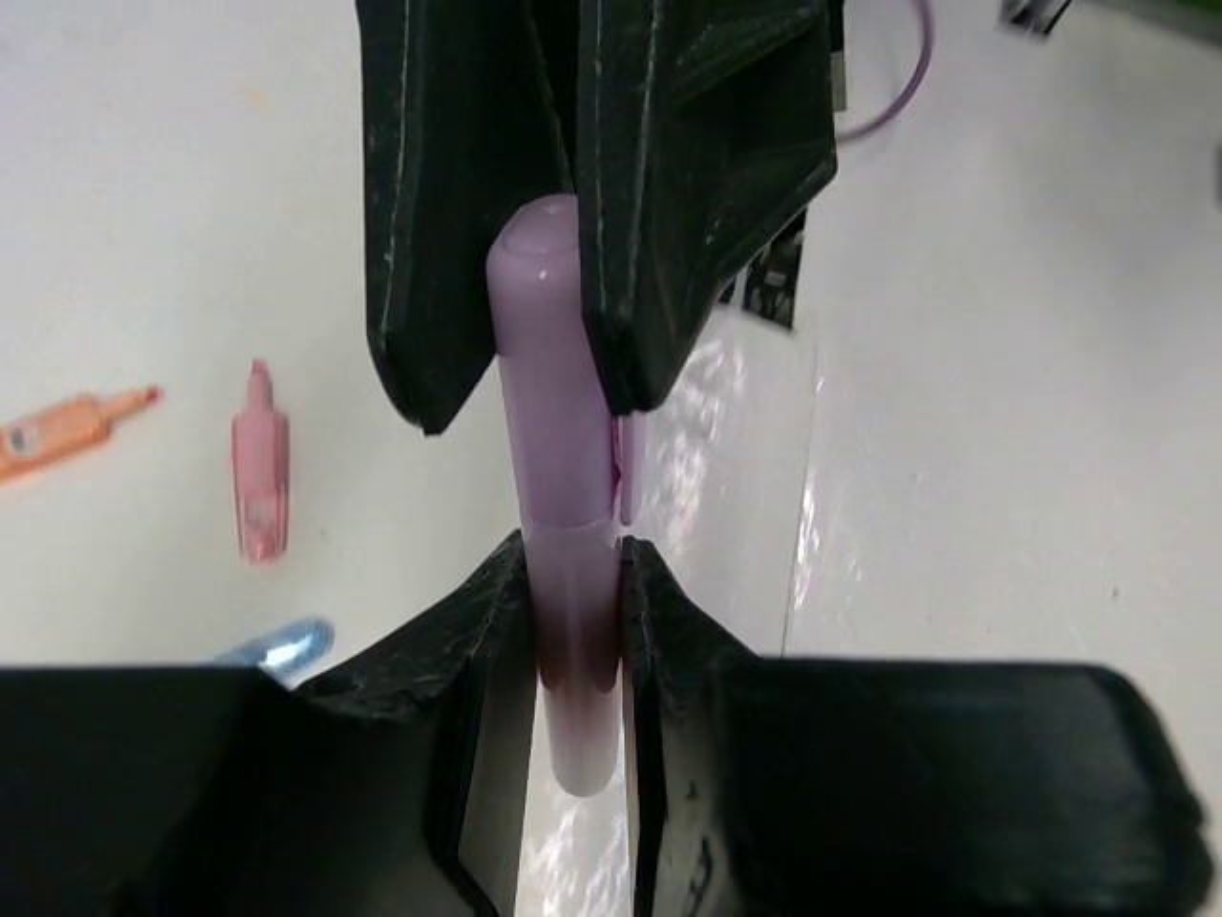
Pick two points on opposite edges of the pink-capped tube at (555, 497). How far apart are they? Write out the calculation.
Real size ≈ 1.4 cm
Edges: (520, 502), (615, 489)
Size in pixels = sqrt((615 - 520)^2 + (502 - 489)^2) = 96 px
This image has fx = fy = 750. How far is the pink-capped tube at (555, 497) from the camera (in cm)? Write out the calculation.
Depth = focal length * real size / size in pixels = 750 * 1.4 / 96 = 10.9 cm
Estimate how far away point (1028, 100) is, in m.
0.636
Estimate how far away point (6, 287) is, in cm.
43.8
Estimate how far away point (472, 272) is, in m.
0.093
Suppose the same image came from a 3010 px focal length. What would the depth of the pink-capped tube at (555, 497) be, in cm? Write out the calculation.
Depth = focal length * real size / size in pixels = 3010 * 1.4 / 96 = 43.9 cm
